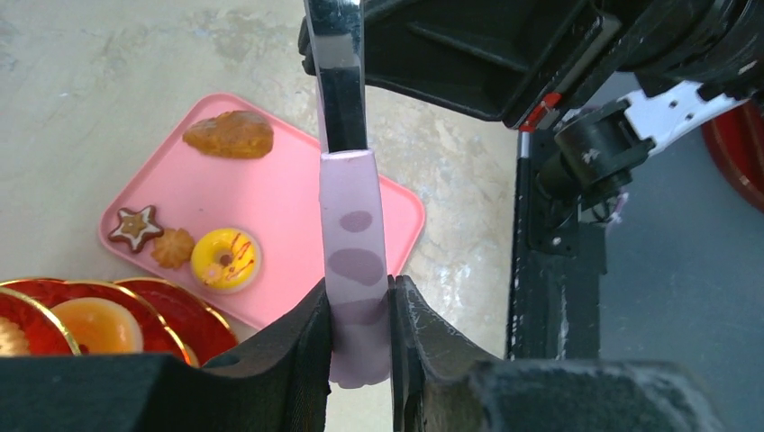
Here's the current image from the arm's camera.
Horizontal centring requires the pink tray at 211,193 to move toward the right.
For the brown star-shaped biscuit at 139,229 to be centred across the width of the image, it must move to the right.
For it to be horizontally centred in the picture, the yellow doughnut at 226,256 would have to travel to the right.
